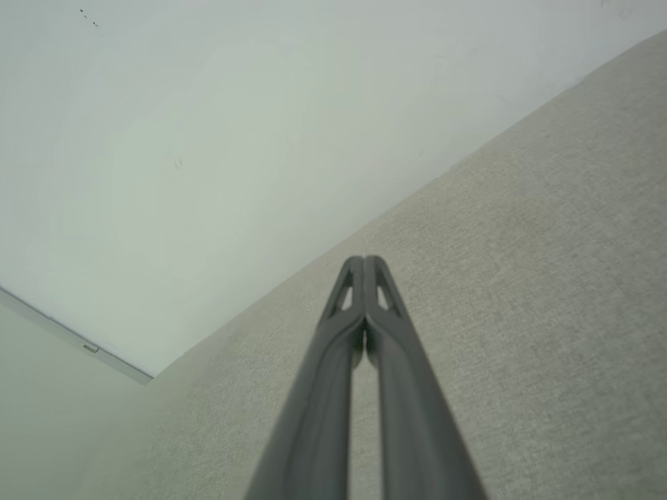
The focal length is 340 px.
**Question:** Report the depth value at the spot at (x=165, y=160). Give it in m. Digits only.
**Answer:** 0.691

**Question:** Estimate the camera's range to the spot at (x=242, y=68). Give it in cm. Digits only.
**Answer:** 58.1

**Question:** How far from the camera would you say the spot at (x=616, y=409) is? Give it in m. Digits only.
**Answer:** 0.145

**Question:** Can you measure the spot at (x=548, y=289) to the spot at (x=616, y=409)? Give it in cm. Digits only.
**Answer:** 8.0

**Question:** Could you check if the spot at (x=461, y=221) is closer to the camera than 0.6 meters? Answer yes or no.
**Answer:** Yes.

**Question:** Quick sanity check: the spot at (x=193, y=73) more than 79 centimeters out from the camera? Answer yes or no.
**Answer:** No.

